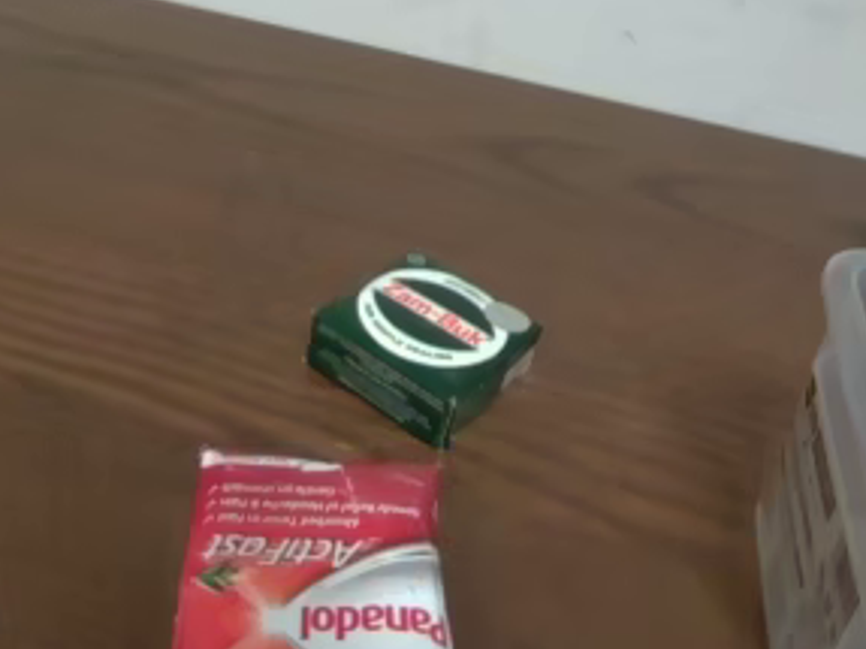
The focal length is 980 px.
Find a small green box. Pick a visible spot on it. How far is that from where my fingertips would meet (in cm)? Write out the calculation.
Where the fingertips would meet: at (406, 561), depth ~ 9.5 cm
Small green box: at (417, 342), depth ~ 34.4 cm
Forward = object depth - fingertip depth = 34.4 - 9.5 = 24.9 cm
Right of the fingertips ~ 0.2 cm
Down from the fingertips ~ 1.1 cm
Straight-line distance = sqrt(forward**2 + right**2 + down**2) = sqrt(24.9**2 + 0.2**2 + 1.1**2) = 24.9 cm
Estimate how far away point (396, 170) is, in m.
0.501
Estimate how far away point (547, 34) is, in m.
0.603
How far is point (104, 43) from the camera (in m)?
0.570
